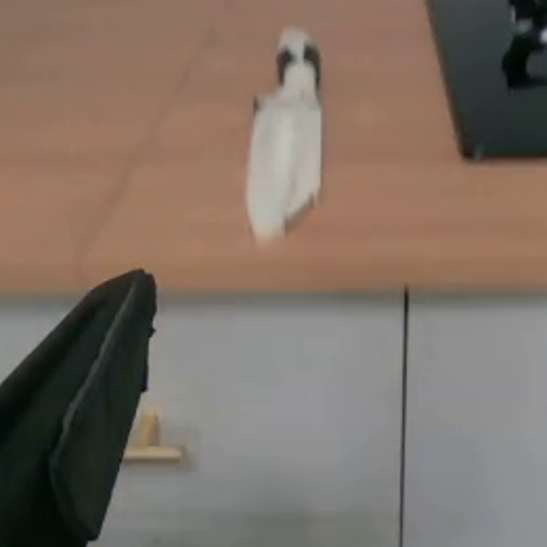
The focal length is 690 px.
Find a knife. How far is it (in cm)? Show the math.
Pixel: (283, 135)
Opposite edges: (250, 135), (321, 135)
Apparent size = 321 - 250 = 71 px
Real size ~ 4.2 cm
Depth = focal length * real size / apparent size = 690 * 4.2 / 71 = 40.8 cm
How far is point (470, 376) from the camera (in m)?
0.398
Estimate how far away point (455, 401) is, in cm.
41.3
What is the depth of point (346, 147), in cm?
40.9
